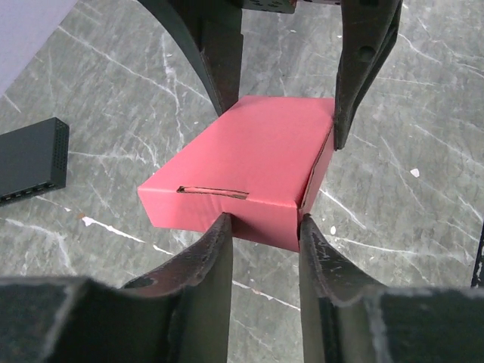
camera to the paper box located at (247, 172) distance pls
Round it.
16 cm

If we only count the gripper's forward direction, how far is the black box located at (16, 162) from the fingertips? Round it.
20 cm

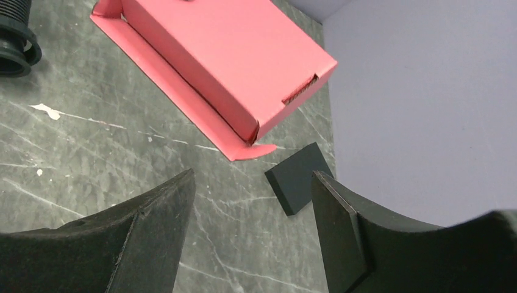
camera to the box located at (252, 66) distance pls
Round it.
16 cm

